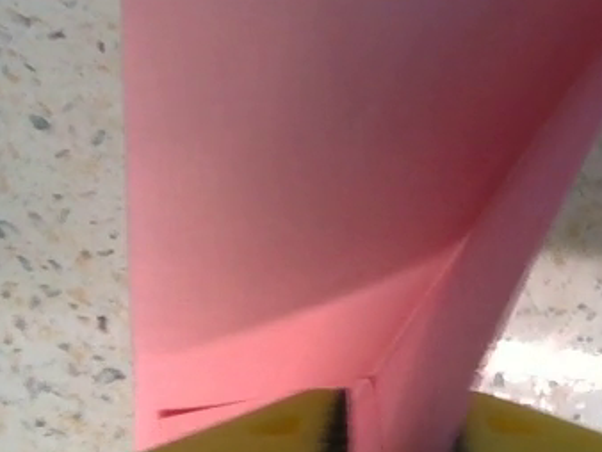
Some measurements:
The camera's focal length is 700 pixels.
### Quick sanity check: the salmon-pink paper plane at 328,88 more than 250 mm out from the camera?
No.

### Estimate how far the spot at 305,56 lies from the salmon-pink paper plane at 328,88 in the physical scene. Measure in mm. A rough figure will do. Digits only.
6

### Is the spot at 264,399 less than 300 mm out from the lens?
Yes.

